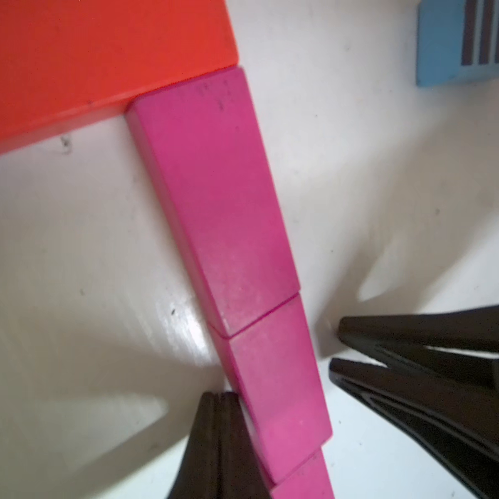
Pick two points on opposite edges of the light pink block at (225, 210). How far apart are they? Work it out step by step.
Physical size ≈ 5.9 cm
Edges: (181, 83), (262, 315)
Size in the image = √((262 - 181)² + (315 - 83)²) = 246 px
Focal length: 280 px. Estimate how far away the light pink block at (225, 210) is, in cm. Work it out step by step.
Depth = focal length · physical size / size in the image = 280 · 5.9 / 246 = 6.7 cm
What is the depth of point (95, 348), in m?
0.08
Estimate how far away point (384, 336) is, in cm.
10.3
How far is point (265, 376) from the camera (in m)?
0.09
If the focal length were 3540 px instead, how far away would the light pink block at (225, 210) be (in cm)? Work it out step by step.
Depth = focal length · physical size / size in the image = 3540 · 5.9 / 246 = 84.9 cm
